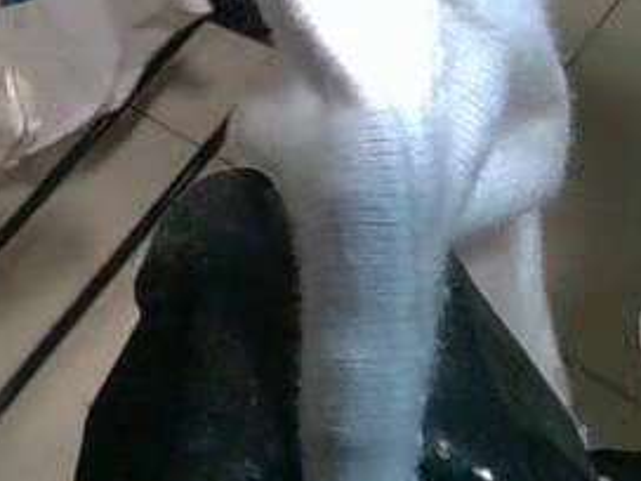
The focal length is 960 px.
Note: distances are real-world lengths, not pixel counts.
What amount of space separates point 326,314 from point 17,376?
946 millimetres

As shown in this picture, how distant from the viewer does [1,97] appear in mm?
552

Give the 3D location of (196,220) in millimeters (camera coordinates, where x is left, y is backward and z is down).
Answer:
(10, -75, -2)

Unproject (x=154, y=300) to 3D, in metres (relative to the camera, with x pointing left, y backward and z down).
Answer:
(0.013, -0.074, 0.005)

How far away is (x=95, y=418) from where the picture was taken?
7.5 centimetres

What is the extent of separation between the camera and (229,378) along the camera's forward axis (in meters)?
0.064

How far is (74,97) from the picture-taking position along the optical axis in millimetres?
837

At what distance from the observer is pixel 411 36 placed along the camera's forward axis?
6.2 cm

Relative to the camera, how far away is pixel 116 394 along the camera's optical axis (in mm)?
73

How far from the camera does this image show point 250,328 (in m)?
0.066

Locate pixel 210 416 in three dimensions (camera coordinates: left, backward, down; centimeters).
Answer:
(0.7, -6.2, 1.1)

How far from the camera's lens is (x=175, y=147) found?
1094mm

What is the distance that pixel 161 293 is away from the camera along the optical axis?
2.88 inches
